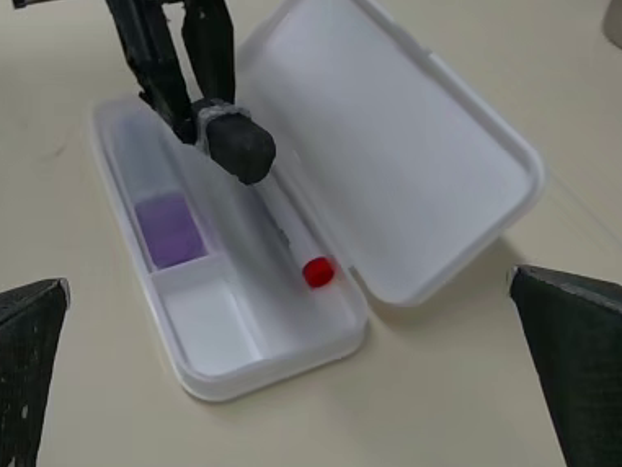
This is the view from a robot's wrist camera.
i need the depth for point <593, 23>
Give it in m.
approx. 0.50 m
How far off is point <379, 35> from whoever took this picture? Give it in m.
approx. 0.33 m
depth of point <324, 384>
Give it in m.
approx. 0.28 m
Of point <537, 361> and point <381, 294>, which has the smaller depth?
point <537, 361>
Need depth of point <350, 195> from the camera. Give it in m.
approx. 0.31 m
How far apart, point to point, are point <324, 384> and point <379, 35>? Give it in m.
approx. 0.18 m
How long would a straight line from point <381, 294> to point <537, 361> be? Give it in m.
approx. 0.19 m
